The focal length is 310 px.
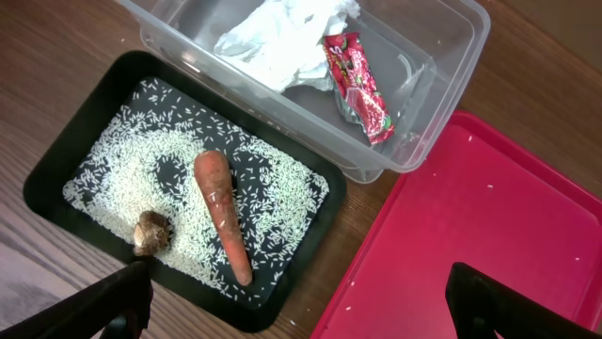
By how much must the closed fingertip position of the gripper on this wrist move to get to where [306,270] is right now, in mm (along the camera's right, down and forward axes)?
(6, 79, 249)

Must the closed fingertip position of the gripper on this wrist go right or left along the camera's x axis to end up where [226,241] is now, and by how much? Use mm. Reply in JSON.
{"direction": "left", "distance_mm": 77}

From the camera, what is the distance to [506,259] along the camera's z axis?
372 millimetres

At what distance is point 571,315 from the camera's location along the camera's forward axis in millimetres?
376

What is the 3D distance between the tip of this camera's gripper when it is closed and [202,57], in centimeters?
24.1

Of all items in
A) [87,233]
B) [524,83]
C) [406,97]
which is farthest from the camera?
[524,83]

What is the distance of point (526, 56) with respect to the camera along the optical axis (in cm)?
41.0

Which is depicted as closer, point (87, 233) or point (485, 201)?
point (87, 233)

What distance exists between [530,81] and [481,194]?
6.91 inches

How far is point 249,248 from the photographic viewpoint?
0.34 m

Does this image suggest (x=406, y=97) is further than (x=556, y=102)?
No

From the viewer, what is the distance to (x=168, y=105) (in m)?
0.34

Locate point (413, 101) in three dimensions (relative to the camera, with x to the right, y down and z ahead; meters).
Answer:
(0.137, -0.085, 0.373)

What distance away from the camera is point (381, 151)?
14.21 inches

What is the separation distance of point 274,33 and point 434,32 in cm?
17.8

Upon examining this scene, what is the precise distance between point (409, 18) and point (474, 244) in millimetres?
277

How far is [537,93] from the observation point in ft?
1.33

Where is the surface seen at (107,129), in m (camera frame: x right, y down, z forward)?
(-0.212, -0.044, 0.330)

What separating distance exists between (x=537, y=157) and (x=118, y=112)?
0.50 metres

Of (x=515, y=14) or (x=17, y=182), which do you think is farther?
(x=515, y=14)

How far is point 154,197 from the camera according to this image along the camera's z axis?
32.8 centimetres

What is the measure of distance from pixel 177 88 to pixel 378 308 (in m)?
0.34

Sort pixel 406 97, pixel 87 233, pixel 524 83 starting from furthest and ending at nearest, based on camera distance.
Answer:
pixel 524 83, pixel 406 97, pixel 87 233

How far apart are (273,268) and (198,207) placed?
0.10 m

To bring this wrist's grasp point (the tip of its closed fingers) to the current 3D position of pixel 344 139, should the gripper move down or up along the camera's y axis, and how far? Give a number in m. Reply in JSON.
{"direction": "up", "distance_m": 0.060}

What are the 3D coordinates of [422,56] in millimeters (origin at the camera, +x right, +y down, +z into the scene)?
(151, -141, 377)

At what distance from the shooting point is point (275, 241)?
0.34 metres
